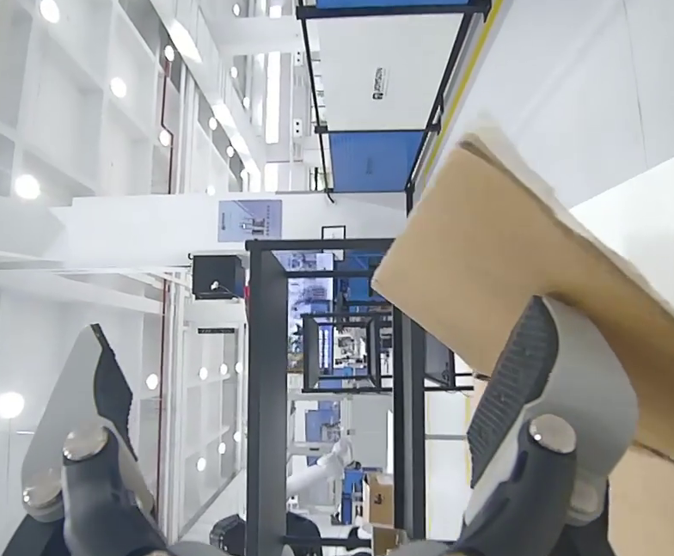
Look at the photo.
Between the point at (130, 234) and the point at (123, 404), the greater distance from the camera belongs to the point at (130, 234).
Between the point at (246, 202) and the point at (537, 412), the greater distance from the camera belongs to the point at (246, 202).
Between the point at (249, 494) and the point at (562, 385), the greater distance from the camera belongs to the point at (249, 494).
Looking through the camera, the point at (665, 237) is about 346 mm away.
As the crow flies, the point at (249, 494) to the point at (562, 385) is 840 mm.
Taking depth into account, the point at (246, 202) and the point at (123, 404) are 3759 mm apart.
